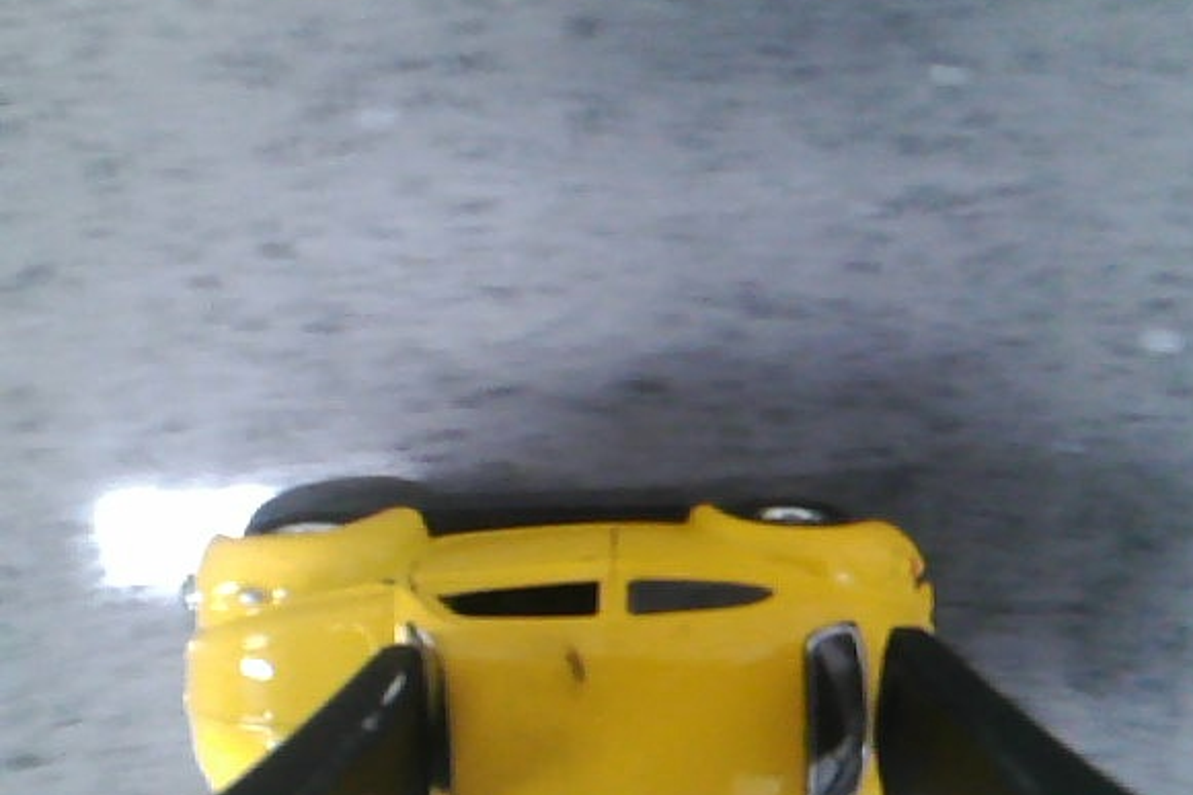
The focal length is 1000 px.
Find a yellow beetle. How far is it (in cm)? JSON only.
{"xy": [653, 678], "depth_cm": 11.1}
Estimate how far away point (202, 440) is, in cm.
14.5
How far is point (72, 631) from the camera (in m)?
0.148
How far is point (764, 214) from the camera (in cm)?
14.4
